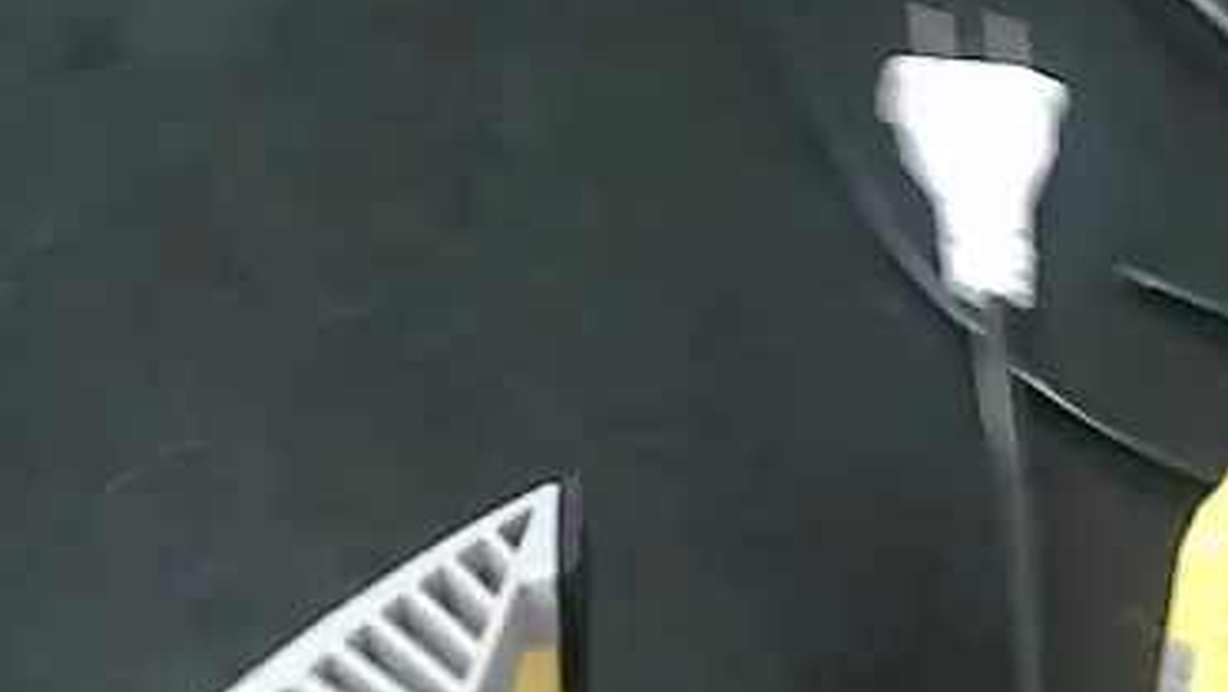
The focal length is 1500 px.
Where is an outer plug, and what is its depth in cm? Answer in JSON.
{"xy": [968, 150], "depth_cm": 23.7}
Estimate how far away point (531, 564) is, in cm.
11.3
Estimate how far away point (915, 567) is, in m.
0.217
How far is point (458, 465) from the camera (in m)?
0.216
